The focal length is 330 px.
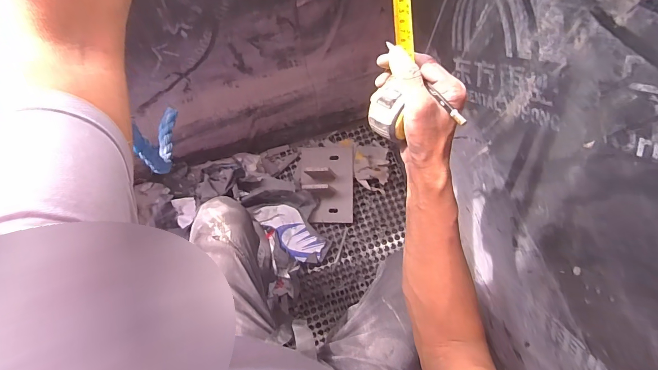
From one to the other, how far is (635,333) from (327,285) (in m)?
0.773

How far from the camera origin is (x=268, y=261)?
3.417 feet

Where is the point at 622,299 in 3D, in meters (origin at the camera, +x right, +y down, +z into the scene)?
(0.388, 0.151, 0.438)

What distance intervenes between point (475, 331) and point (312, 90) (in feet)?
2.480

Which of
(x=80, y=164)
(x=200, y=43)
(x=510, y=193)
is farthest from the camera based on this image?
(x=200, y=43)

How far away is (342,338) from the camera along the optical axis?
61.5 cm

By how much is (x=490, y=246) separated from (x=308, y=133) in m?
0.712

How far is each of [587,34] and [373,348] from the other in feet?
1.743

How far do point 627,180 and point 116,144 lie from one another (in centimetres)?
50.4

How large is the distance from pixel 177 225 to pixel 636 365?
109.6 centimetres

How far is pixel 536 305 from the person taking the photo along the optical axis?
64.0cm

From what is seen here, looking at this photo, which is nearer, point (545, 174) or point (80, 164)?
point (80, 164)

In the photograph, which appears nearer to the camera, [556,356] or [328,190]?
[556,356]

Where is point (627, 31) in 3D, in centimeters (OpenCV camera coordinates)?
(29.6, -15.2, 32.9)

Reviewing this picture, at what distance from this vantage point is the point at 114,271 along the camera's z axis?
83.8 centimetres

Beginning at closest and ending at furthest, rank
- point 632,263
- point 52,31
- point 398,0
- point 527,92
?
point 52,31 < point 398,0 < point 632,263 < point 527,92

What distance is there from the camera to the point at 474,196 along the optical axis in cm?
74.8

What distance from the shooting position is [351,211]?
109.3 centimetres

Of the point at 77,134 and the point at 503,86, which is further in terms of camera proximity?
the point at 503,86

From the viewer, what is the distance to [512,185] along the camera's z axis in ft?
1.946

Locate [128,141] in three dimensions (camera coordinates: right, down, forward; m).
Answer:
(-0.137, -0.029, 0.227)

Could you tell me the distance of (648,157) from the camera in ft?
1.142

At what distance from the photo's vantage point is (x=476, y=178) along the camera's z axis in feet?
2.314
